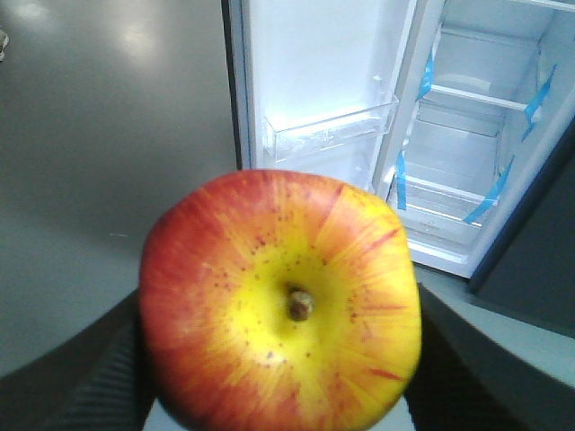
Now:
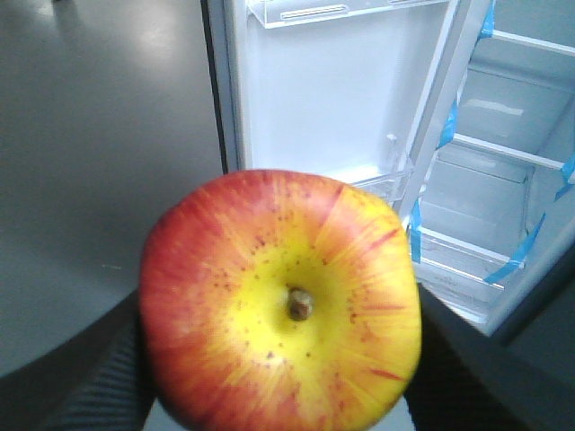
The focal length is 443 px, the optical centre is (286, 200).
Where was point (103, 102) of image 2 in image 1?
[99, 85]
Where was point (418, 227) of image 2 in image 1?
[402, 175]
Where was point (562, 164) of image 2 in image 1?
[526, 106]
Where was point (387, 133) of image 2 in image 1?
[373, 75]
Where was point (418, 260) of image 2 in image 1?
[404, 208]
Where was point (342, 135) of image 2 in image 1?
[335, 76]
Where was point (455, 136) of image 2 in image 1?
[432, 86]
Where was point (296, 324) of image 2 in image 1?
moved
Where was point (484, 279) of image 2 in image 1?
[464, 220]
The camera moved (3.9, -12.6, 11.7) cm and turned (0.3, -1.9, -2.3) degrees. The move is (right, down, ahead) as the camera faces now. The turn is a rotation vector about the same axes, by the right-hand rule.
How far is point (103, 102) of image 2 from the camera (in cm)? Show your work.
Match in image 1: (99, 85)
Lens distortion: small
Corrected for the turn = (99, 85) rotated by (-0.3, 1.9, 2.3) degrees = (121, 82)
Disparity in y = 82 − 102 = -20 px
Pixels from centre = 82 − 200 = -118 px
Depth = (focal length × move down − pixels from centre × move ahead) / disparity = (443 × (-12.6) − (-118) × 11.7) / (-20) = (-5581.8 − (-1380.6)) / (-20) = -4201.2 / (-20) = 210.1 cm
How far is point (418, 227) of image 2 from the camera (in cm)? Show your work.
Match in image 1: (402, 175)
Lens distortion: small
Corrected for the turn = (402, 175) rotated by (-0.3, 1.9, 2.3) degrees = (419, 182)
Disparity in y = 182 − 227 = -45 px
Pixels from centre = 182 − 200 = -18 px
Depth = (focal length × move down − pixels from centre × move ahead) / disparity = (443 × (-12.6) − (-18) × 11.7) / (-45) = (-5581.8 − (-210.6)) / (-45) = -5371.2 / (-45) = 119.4 cm
